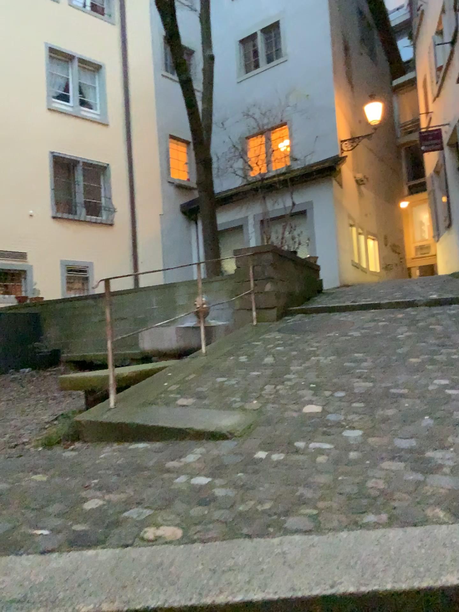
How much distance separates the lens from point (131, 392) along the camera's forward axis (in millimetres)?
3463

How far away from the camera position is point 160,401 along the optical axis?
3162mm

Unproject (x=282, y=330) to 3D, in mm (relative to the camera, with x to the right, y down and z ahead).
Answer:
(512, 292, 4836)

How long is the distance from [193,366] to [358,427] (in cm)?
175

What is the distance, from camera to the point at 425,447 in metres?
2.15

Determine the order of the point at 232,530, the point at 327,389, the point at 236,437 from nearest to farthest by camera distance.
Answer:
the point at 232,530 → the point at 236,437 → the point at 327,389

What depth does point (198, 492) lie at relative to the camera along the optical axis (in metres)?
1.93

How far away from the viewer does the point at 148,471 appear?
87.0 inches

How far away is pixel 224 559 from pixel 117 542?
0.37 m

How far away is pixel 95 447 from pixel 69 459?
181 mm

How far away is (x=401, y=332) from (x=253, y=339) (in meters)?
1.28

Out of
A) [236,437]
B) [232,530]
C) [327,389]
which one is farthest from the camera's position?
[327,389]

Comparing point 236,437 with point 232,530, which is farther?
point 236,437

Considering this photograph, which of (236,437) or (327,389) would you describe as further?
(327,389)

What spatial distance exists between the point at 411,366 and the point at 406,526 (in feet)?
6.10

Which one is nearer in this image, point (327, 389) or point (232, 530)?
point (232, 530)

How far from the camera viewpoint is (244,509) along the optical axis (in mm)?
1767

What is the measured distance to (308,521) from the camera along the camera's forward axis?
64.9 inches

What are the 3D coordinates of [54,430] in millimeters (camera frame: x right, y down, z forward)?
(-1029, 777, 3004)

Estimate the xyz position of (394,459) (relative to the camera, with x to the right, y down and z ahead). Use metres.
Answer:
(0.68, 0.66, 2.09)

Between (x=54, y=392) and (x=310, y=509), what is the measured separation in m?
3.50

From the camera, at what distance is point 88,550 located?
1548 mm

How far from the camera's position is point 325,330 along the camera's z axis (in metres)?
4.61
